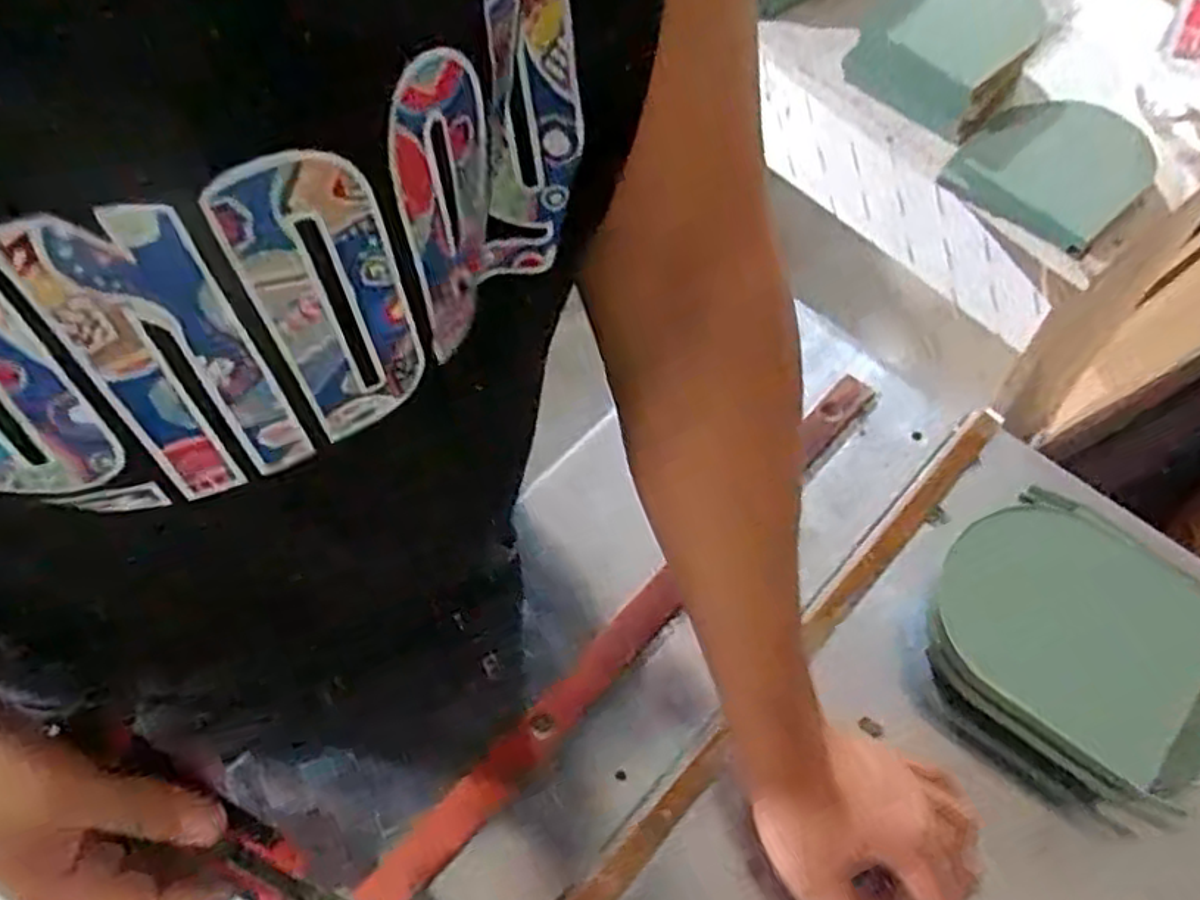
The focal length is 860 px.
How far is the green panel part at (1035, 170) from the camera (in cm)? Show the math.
Edge pixels: (981, 129), (1134, 205)
True size ≈ 17.0 cm
Size in the image = √((1134 − 981)² + (205 − 129)²) = 171 px
Depth = focal length × true size / size in the image = 860 × 17.0 / 171 = 85.5 cm
